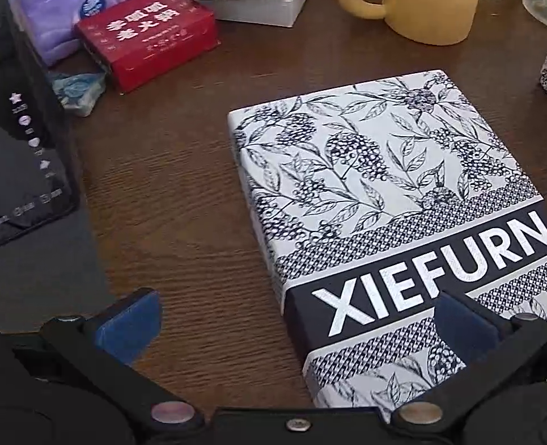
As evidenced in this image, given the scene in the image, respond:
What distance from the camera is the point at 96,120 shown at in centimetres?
32.1

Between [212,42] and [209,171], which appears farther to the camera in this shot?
[212,42]

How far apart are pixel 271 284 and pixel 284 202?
49 millimetres

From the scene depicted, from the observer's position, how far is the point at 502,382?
66 mm

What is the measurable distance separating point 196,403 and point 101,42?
0.30 m

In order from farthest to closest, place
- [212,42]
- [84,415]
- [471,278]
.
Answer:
[212,42] → [471,278] → [84,415]

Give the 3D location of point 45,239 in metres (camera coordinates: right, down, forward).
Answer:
(-0.155, 0.014, 0.259)

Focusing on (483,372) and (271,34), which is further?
(271,34)

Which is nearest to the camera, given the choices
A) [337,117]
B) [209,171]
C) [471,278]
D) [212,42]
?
[471,278]

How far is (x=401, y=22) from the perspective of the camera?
358 millimetres

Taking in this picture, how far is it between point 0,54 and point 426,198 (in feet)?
0.87

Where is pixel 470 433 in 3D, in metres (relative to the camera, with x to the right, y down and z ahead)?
(0.028, 0.032, 0.052)

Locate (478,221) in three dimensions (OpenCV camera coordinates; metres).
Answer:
(0.110, 0.001, 0.210)

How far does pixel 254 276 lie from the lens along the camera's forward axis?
24.3 cm

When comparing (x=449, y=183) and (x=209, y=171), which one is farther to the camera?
(x=209, y=171)

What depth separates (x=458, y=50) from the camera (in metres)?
0.36

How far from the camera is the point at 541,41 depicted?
370 mm

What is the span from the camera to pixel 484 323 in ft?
0.33

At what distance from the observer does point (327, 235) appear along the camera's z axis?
211mm

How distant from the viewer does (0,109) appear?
218 mm

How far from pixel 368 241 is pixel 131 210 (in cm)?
15.6

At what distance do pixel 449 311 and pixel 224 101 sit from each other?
10.03 inches

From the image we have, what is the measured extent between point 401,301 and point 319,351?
45 mm
